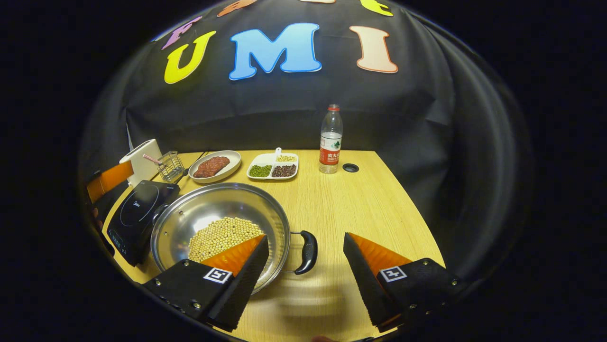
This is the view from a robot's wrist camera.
Query: What's the distance from my viewpoint to the bottle?
Result: 400 millimeters
Query: I want the one farther from the camera, pixel (414, 255) or pixel (429, 166).
Result: pixel (429, 166)
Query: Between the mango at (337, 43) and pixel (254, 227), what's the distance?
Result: no mango in this image
